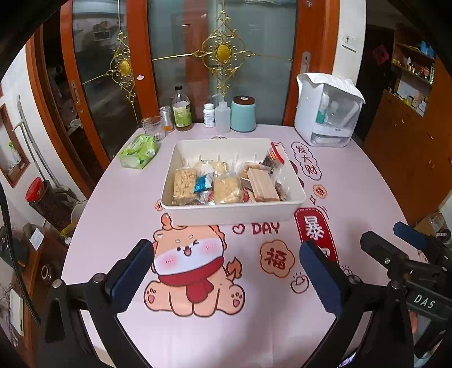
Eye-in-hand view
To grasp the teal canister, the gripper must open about 96 mm.
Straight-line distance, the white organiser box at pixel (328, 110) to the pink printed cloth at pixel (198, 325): 773 mm.
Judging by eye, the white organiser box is 533 mm from the camera.
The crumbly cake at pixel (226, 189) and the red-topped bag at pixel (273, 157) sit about 197 mm from each other.
